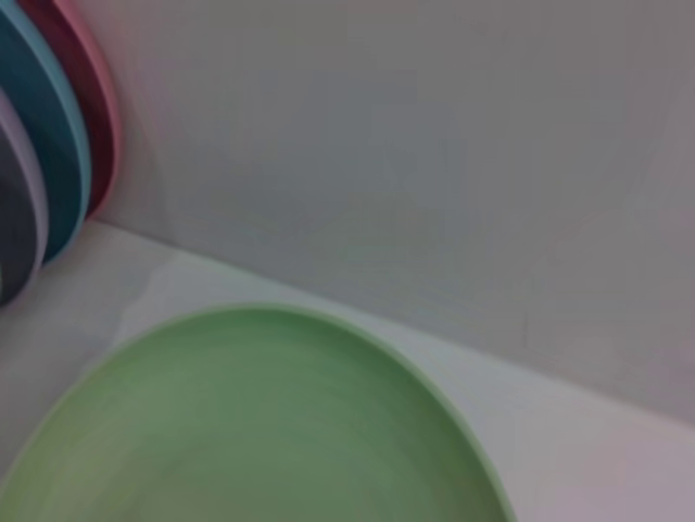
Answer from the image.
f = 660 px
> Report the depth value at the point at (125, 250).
Its depth is about 41.6 centimetres.
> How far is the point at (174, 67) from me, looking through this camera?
Looks like 31.4 centimetres.
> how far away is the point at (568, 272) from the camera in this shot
Its depth is about 31.4 centimetres.
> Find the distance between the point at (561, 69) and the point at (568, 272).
Approximately 10.4 centimetres.
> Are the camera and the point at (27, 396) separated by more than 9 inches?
Yes
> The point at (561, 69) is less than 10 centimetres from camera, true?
No
